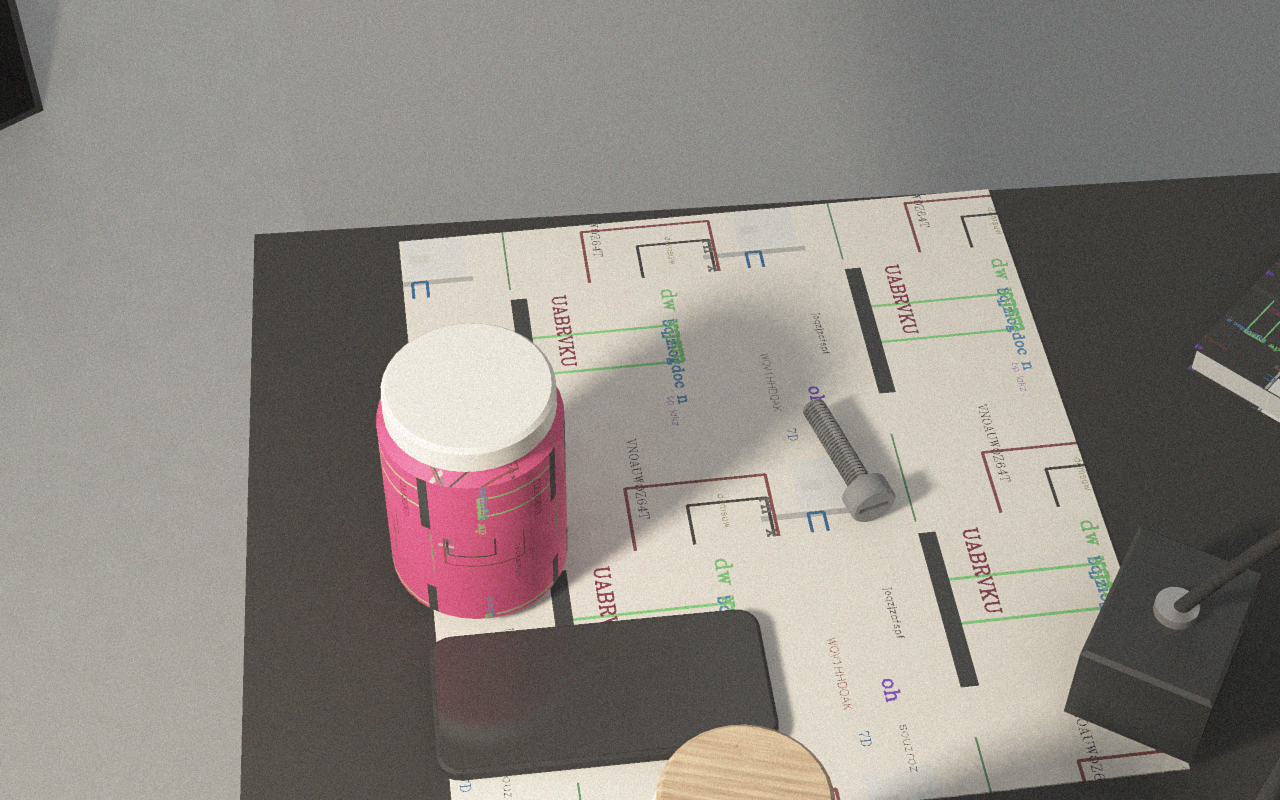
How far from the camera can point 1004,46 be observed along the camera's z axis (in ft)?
5.22

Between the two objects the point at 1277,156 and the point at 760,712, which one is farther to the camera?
the point at 1277,156

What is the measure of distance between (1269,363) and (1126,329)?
75mm

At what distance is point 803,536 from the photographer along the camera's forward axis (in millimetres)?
1031

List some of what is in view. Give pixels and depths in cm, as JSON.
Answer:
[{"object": "phone", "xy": [594, 692], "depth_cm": 96.4}, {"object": "bolt", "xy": [861, 485], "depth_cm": 102.4}]

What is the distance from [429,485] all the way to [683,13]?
697mm

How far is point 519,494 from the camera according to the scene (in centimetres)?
93.4

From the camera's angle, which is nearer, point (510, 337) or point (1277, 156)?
point (510, 337)

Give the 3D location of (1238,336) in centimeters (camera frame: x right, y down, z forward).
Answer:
(29.8, -3.2, 109.6)

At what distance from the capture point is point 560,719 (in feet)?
3.13

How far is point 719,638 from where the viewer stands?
0.98m

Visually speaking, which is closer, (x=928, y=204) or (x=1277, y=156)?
(x=928, y=204)

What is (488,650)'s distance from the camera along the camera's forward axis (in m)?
0.98

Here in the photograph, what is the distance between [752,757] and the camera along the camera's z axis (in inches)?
31.94

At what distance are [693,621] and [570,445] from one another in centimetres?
12.4

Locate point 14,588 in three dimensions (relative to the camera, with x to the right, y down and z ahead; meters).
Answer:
(-0.587, 0.177, 2.069)

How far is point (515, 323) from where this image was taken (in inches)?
44.04

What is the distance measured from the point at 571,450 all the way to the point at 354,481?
0.10 meters
